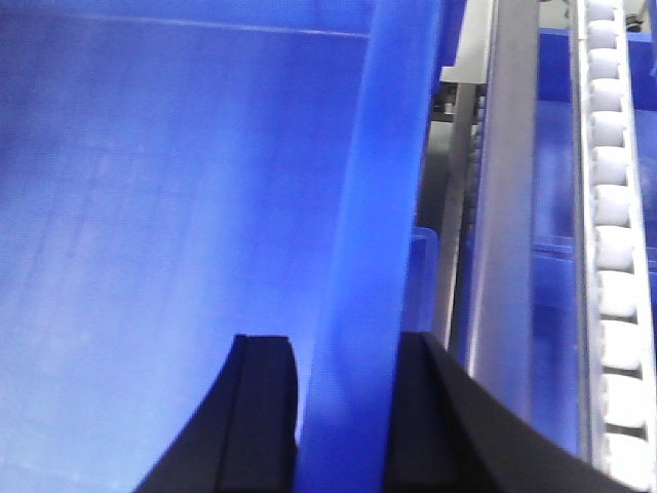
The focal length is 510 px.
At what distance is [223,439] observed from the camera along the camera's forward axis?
0.077m

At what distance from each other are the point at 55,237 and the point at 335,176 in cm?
16.0

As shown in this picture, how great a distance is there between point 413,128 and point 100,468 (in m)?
0.226

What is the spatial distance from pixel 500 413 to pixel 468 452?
0.041ft

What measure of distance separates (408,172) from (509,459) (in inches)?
2.69

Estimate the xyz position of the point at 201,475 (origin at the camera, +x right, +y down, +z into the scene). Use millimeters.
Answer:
(-17, 33, 68)

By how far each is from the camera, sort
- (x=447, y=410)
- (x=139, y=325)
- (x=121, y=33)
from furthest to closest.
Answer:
(x=121, y=33) > (x=139, y=325) > (x=447, y=410)

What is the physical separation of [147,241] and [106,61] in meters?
0.121

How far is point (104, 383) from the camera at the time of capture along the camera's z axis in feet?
0.850

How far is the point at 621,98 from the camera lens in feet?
1.359

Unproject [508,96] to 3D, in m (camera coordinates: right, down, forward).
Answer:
(0.124, -0.092, 0.352)

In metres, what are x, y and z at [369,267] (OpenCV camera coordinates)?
(0.009, 0.008, 0.106)

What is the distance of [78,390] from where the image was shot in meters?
0.260

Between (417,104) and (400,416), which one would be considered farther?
(417,104)

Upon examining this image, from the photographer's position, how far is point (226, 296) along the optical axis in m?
0.264

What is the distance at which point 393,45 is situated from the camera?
0.145 m

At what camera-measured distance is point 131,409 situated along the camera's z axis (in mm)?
253

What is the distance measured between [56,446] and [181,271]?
0.337 feet

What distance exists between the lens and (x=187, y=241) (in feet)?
0.901

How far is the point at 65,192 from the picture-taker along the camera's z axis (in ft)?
0.965

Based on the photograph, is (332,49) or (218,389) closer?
(218,389)

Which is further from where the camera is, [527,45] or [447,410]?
[527,45]

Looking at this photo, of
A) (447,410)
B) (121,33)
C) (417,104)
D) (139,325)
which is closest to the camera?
(447,410)
